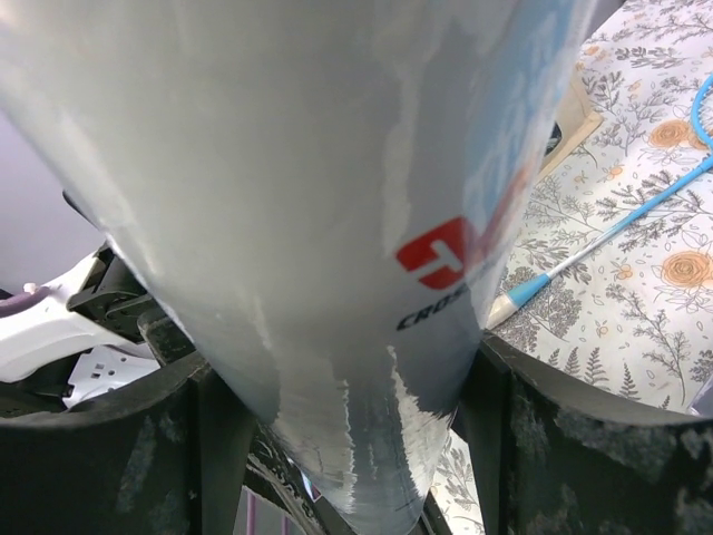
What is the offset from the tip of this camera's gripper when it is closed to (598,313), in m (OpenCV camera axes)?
(0.243, 0.023, 0.290)

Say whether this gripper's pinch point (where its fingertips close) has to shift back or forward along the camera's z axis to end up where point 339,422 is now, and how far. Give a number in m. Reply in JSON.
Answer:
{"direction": "back", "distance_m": 0.048}

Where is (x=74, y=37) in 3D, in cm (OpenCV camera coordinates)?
(-2.8, -2.3, 4.2)

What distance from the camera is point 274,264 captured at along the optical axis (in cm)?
6.2

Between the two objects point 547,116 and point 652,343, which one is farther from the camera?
point 652,343

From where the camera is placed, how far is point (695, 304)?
15.23 inches

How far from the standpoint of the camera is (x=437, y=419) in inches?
4.66

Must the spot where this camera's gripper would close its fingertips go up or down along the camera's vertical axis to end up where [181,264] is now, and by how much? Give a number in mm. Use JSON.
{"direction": "up", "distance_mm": 20}

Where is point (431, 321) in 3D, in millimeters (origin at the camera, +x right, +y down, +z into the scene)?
(13, 9, 80)

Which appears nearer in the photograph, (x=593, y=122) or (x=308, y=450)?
(x=308, y=450)

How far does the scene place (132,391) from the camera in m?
0.085

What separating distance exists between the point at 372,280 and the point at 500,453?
5.9 cm

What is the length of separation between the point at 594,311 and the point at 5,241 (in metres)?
0.746

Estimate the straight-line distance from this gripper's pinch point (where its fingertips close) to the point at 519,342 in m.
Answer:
0.379

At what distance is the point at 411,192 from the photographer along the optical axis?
5.8cm

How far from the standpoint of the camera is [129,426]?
0.065m

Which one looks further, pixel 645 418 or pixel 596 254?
pixel 596 254

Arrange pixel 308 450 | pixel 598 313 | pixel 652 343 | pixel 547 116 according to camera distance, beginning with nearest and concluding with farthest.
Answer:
pixel 547 116 → pixel 308 450 → pixel 652 343 → pixel 598 313

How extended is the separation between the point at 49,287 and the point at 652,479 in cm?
40.3

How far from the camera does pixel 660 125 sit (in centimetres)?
50.6

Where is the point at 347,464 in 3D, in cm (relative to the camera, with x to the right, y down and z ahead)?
(-0.4, 5.4, 12.2)

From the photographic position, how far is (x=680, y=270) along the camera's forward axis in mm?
411

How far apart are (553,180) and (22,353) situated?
0.605 m

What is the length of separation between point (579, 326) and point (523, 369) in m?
0.399

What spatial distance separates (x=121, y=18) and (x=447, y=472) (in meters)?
0.490

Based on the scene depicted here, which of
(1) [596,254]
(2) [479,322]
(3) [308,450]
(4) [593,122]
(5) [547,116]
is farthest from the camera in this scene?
(4) [593,122]

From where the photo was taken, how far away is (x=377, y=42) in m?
0.045
